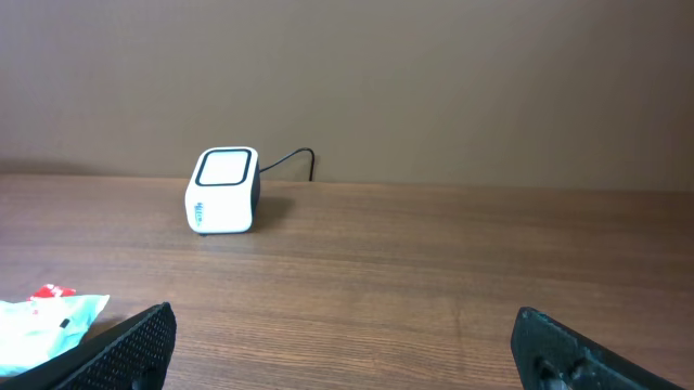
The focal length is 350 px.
- What is the distance between the camera and the surface at x=536, y=143?
- About 22.5in
- Tell me the distance from the viewpoint to the surface at x=377, y=72.
- About 21.7in
- What's the depth of the surface at x=529, y=106 in this frame?
- About 21.6in
- how far away is the surface at x=442, y=347 from the camera in this shot
- About 12.2in
- Depth to the surface at x=632, y=250, please.
- About 17.1in
- I want to know how far the surface at x=529, y=106 is from the surface at x=442, y=347.
- About 16.3in
